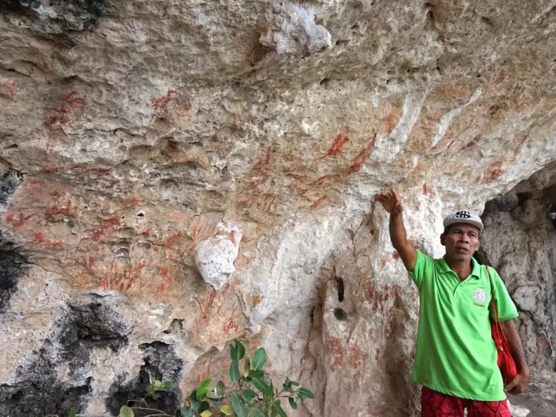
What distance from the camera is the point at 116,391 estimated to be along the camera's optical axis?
1.96 m

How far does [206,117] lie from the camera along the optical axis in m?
1.74

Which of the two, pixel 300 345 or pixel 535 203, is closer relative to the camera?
pixel 300 345

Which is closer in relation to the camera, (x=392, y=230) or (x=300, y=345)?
(x=392, y=230)

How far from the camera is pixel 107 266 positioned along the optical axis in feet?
6.17

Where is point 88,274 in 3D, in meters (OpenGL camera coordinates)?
(-0.79, -0.27, -1.85)

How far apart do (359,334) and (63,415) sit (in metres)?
1.44

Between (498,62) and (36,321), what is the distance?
7.90 ft

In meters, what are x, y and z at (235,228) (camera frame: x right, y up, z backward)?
(-0.20, -0.10, -2.15)

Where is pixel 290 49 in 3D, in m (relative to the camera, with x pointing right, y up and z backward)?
(0.04, 0.55, -1.55)

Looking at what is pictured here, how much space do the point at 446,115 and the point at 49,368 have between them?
7.25ft

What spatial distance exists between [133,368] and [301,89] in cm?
144

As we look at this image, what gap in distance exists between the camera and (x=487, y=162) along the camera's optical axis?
2.88 metres

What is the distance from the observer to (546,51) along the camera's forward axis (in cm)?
224

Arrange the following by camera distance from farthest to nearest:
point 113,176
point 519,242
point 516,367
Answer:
point 519,242 > point 516,367 > point 113,176

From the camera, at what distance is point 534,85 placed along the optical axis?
7.96 feet

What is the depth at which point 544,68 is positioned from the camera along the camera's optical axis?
2.34 metres

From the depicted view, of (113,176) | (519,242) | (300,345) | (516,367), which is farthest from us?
(519,242)

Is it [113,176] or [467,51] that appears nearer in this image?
[113,176]

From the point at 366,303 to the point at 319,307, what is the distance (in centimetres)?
28

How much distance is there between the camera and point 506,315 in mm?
2021

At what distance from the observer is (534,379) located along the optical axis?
3.96 meters

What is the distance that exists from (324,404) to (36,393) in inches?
54.9
